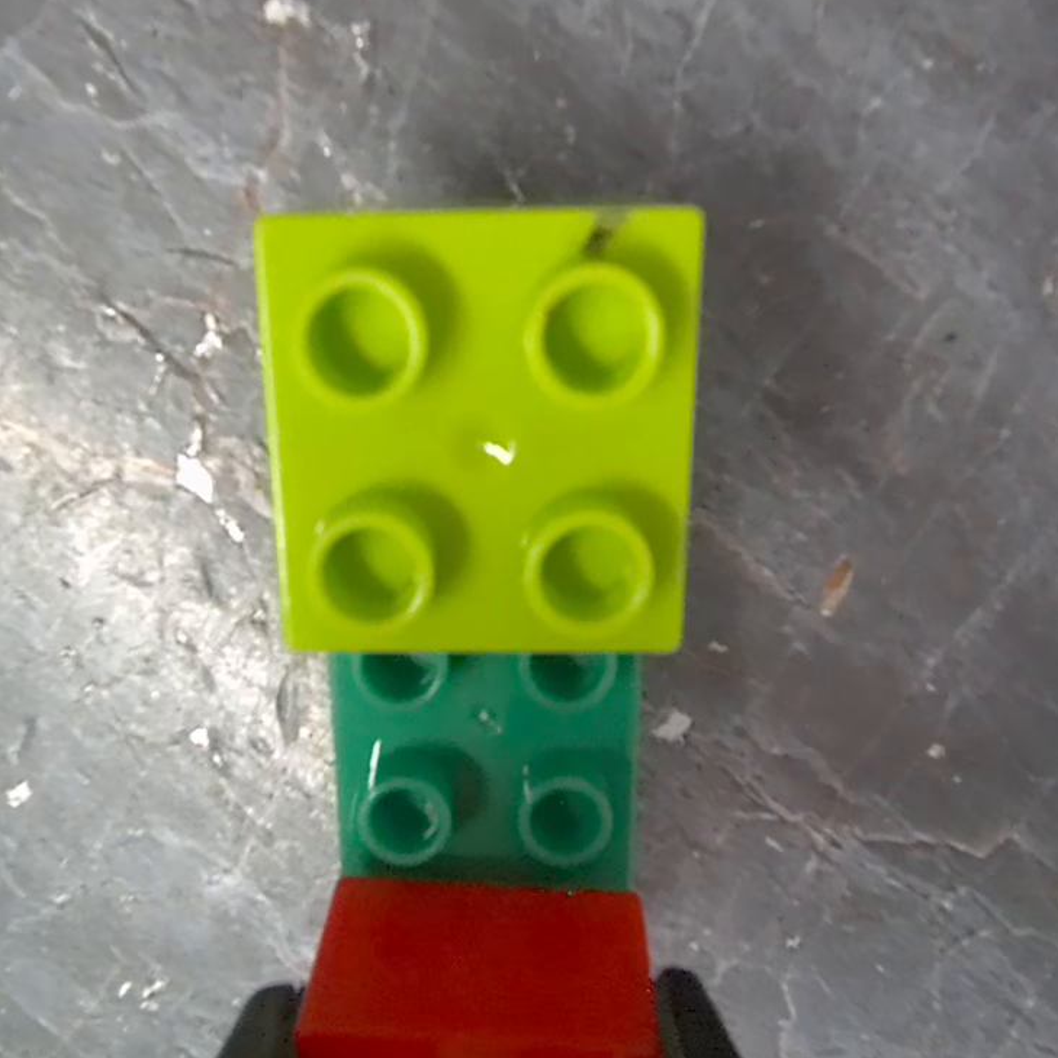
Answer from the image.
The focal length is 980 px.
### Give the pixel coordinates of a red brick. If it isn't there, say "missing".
(473, 978)

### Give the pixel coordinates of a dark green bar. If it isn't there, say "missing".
(488, 769)

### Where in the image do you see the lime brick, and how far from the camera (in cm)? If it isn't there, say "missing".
(478, 421), 8 centimeters

